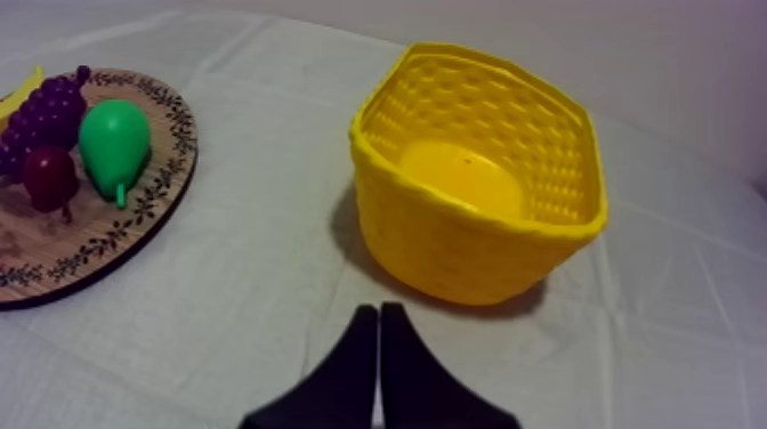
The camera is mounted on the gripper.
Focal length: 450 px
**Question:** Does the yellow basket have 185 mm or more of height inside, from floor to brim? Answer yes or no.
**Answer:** No

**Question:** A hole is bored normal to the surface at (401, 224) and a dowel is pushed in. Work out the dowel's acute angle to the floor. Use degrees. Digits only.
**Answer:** 11

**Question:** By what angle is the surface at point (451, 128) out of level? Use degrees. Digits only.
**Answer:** 76

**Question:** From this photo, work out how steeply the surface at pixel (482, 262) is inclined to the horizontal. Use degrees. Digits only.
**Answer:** 81

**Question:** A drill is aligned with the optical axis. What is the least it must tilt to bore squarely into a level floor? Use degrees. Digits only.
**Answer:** 45

